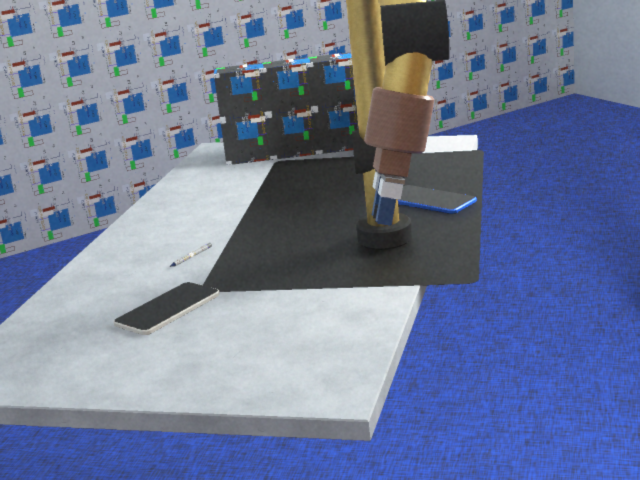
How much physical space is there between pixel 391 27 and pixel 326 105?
103.6cm

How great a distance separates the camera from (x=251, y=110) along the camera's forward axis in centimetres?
229.3

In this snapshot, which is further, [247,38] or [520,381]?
[247,38]

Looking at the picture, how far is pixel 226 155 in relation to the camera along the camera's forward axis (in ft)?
7.63

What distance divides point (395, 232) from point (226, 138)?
2.087 feet

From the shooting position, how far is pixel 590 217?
434.0 cm

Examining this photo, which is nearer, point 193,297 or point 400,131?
point 400,131

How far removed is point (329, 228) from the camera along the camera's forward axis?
1926 millimetres

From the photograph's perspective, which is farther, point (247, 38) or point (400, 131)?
point (247, 38)

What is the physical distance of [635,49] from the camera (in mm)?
5580

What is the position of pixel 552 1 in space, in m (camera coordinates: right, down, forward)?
(1.219, -1.250, 5.791)

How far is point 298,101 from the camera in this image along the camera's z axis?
90.28 inches

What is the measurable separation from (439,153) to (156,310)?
822 millimetres

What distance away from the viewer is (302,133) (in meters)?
2.32

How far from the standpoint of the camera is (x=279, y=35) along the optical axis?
5000 millimetres

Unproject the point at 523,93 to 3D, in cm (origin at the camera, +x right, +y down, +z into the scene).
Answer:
(107.9, -77.7, 585.6)

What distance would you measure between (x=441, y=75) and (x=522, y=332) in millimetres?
2328
